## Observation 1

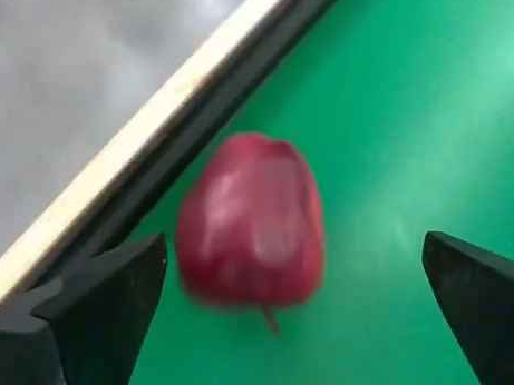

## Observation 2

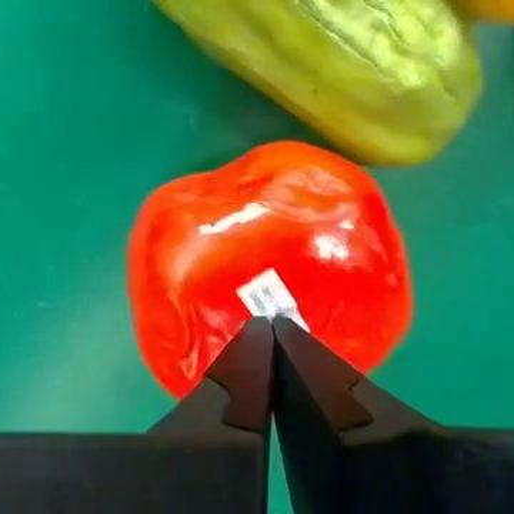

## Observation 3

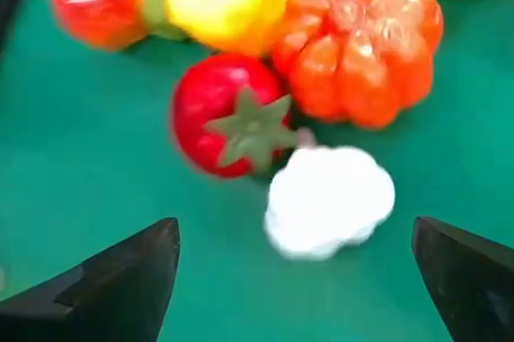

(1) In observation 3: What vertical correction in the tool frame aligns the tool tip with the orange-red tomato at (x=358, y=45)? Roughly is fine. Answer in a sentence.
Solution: In the gripper's frame, the orange-red tomato at (x=358, y=45)'s up/down displacement from the approach line is 5 centimetres up.
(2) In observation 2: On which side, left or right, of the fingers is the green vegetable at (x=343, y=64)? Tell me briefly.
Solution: The green vegetable at (x=343, y=64) lies to the gripper's right.
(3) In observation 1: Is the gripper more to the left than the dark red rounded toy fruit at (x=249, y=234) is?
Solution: nope
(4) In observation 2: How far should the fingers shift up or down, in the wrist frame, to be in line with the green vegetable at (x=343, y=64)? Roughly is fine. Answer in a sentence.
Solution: The TCP, moving up or down in the tool frame to center on the green vegetable at (x=343, y=64), needs to go 6 centimetres up.
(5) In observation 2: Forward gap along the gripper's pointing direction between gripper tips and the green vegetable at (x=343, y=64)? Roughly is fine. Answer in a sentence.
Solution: In the gripper's forward direction, the gap from the tips to the green vegetable at (x=343, y=64) measures 2 centimetres.
